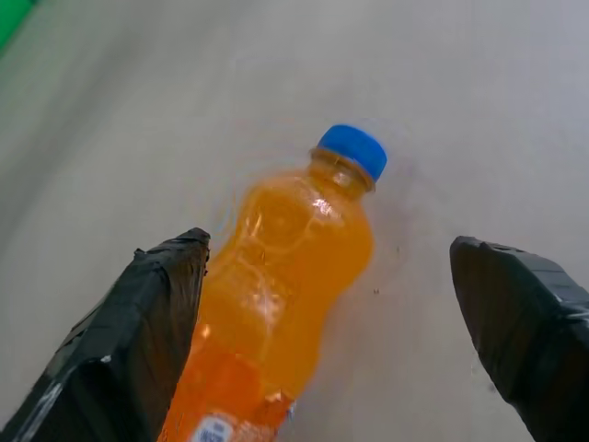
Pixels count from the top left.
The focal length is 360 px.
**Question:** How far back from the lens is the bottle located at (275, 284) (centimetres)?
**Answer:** The bottle located at (275, 284) sits about 12.2 cm away.

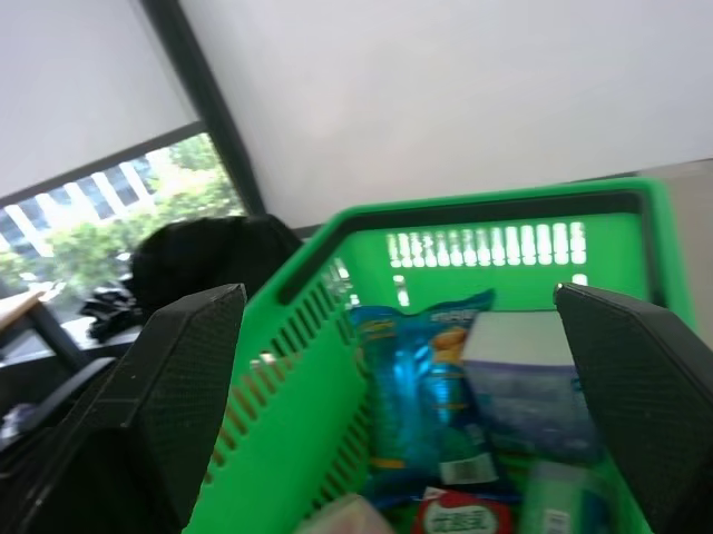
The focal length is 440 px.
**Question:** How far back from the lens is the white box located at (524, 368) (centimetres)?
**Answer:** The white box located at (524, 368) sits about 27.6 cm away.

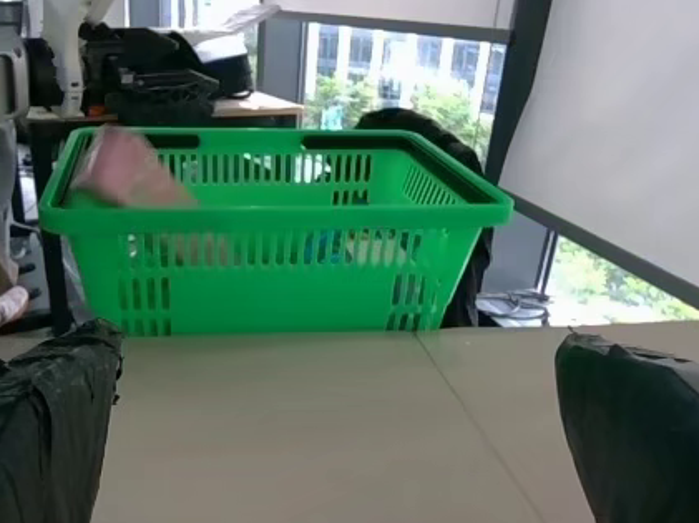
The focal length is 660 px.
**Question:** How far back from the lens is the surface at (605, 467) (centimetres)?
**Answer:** The surface at (605, 467) sits about 9.0 cm away.

